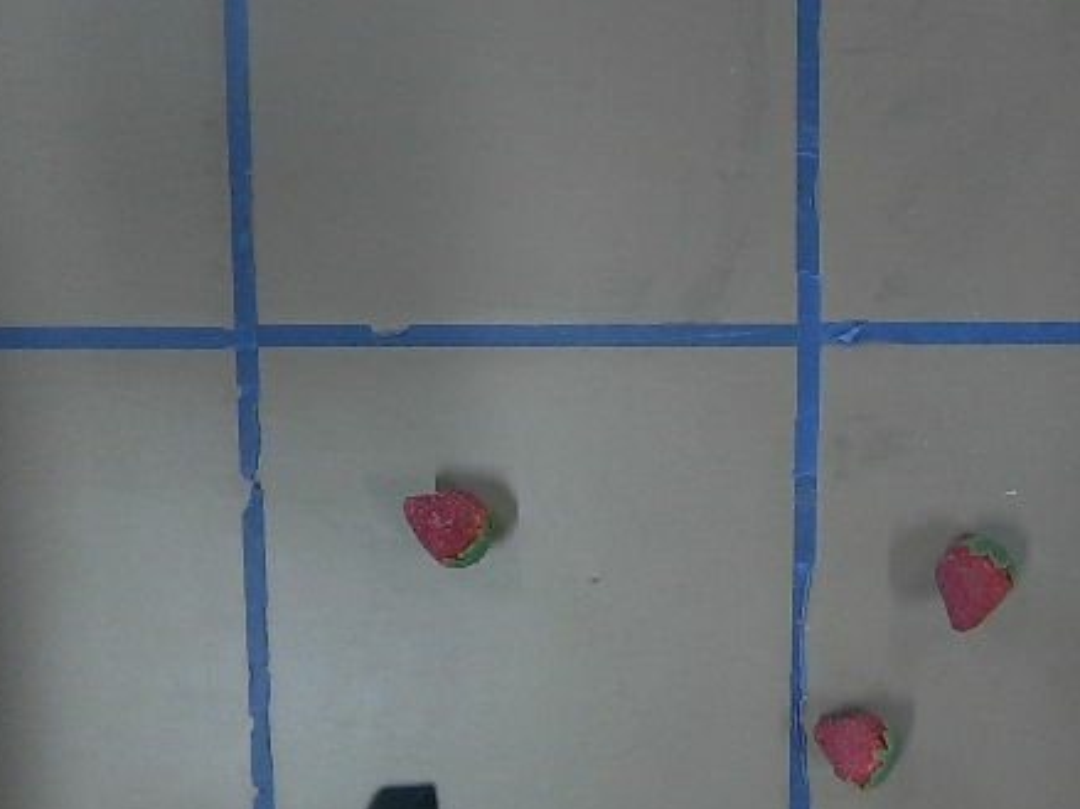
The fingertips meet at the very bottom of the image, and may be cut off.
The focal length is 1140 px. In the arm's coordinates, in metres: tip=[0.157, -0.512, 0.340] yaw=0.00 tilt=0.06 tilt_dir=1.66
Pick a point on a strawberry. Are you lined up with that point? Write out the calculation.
Strawberry: pixel (453, 524)
Where the gripper would land: (735, 494)
Gap right in the picture ≈ -0.118 m
Gap up in the picture ≈ -0.007 m
Picture right, in the arm's axes = (cos(yaw), sin(yaw)) = (cos(0.00), sin(0.00)) = (1.000, 0.000)
Picture up, in the arm's axes = (-sin(yaw), cos(yaw)) = (0.000, 1.000)
Move = gap right × picture right + gap up × picture up = -0.118 × (1.000, 0.000) + (-0.007) × (0.000, 1.000) = (-0.118, -0.007) m
Goal = tip + move = (0.157, -0.512) + (-0.118, -0.007) = (0.039, -0.519) m
Distance to move = √((-0.118)² + (-0.007)²) = 0.118 m
Lined up (within 0.02 m)? 0.118 ≥ 0.02, so no
